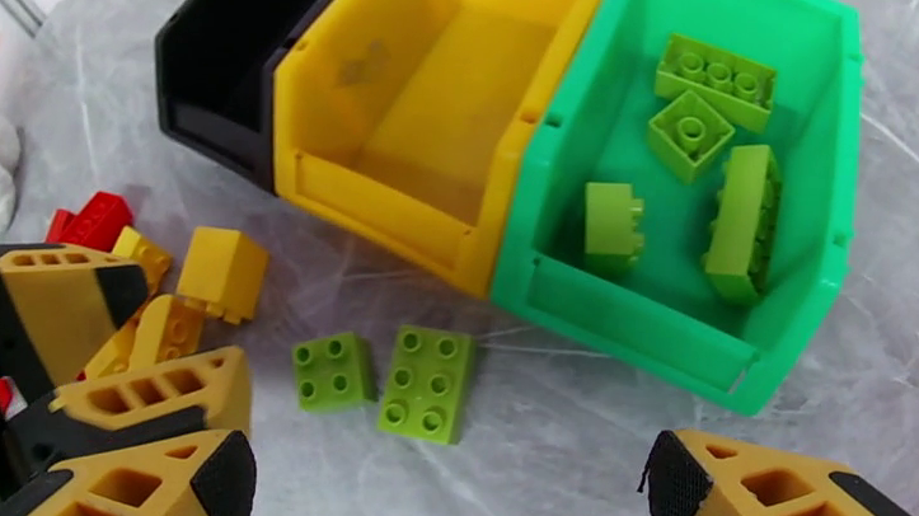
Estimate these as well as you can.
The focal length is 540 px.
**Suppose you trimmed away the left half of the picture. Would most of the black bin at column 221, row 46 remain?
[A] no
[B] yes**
[A]

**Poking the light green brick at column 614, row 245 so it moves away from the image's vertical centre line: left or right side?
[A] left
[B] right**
[A]

